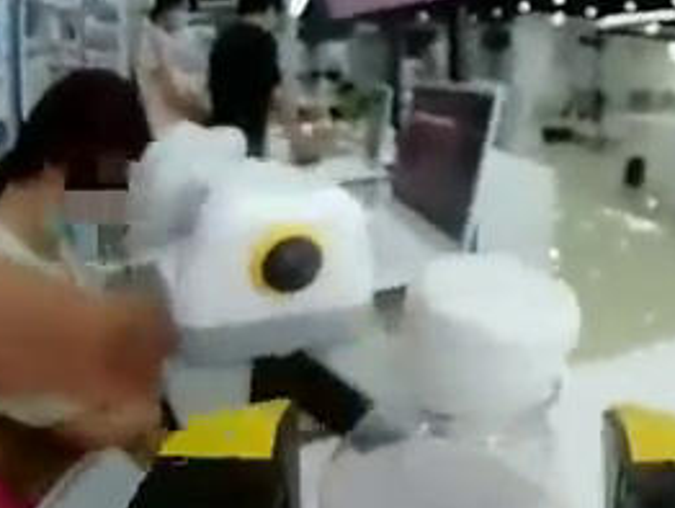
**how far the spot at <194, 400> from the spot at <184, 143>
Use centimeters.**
Around 9.1 centimeters.

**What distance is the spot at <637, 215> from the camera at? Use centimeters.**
Its depth is about 392.1 centimeters.

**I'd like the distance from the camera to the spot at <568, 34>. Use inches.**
Its depth is about 178.1 inches.

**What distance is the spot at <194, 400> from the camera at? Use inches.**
Around 7.2 inches.

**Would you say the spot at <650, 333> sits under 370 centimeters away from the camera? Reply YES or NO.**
YES.

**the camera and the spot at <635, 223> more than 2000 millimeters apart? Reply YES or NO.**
YES.

